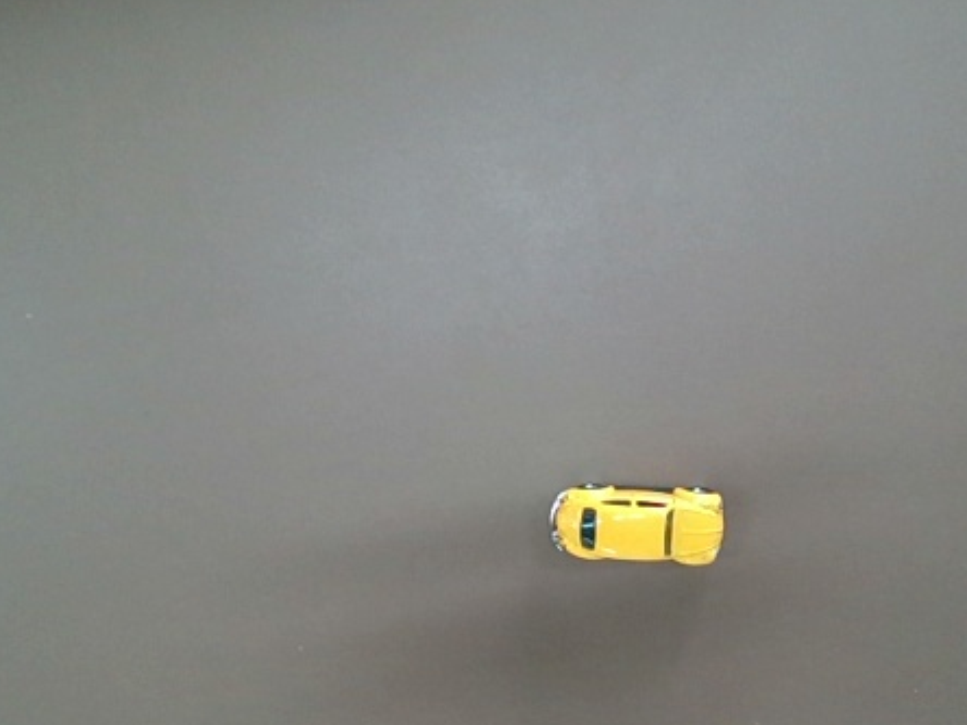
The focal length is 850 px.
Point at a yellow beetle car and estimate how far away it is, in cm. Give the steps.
Position in the image: (597, 523)
Edge pixels: (551, 520), (723, 528)
Size in pixels = sqrt((723 - 551)^2 + (528 - 520)^2) = 172 px
Real size ≈ 10.9 cm
Depth = focal length * real size / size in pixels = 850 * 10.9 / 172 = 53.9 cm
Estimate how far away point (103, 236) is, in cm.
54.6
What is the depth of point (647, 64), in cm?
52.2
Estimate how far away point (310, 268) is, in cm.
54.4
